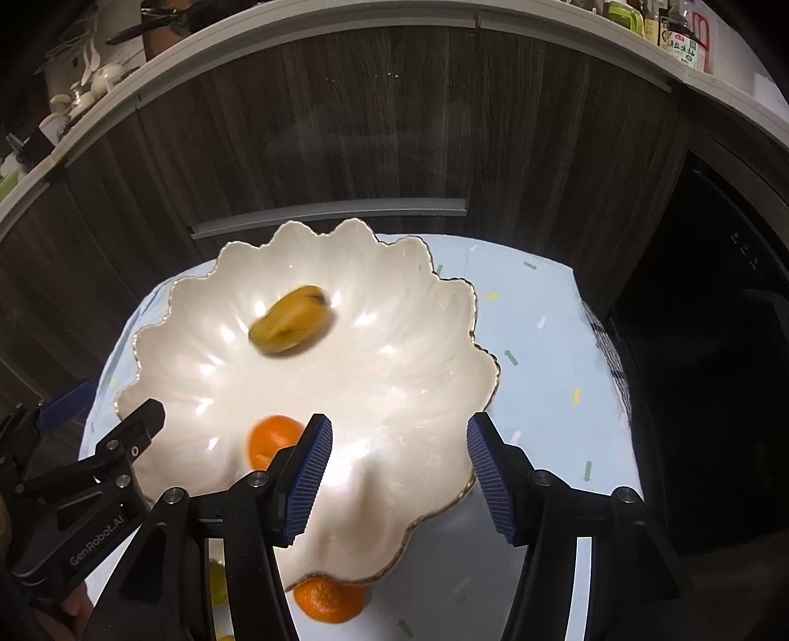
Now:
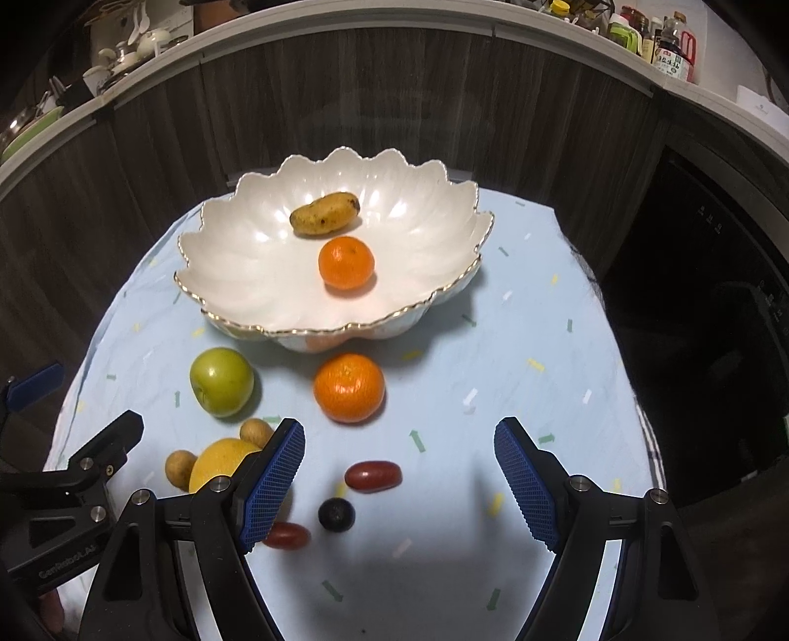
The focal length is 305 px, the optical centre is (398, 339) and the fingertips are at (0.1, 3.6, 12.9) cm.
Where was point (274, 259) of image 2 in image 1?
[232, 395]
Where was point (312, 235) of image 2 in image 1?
[277, 353]
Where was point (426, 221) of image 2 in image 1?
[408, 325]
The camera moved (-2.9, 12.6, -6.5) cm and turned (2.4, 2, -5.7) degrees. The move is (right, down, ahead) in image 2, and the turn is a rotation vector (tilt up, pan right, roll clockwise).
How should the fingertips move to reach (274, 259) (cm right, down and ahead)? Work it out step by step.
In image 1: (232, 395)
Lens distortion: too large to triangulate
Depth by eye ≈ 28.5 cm
Right of the camera ≈ -12.7 cm
Down from the camera ≈ -8.2 cm
From the fingertips = (right, down, depth) - fingertips = (-12.7, -8.2, 28.5) - (0.1, 3.6, 12.9) = (-12.8, -11.8, 15.6) cm
Is that point where the fingertips would close? no
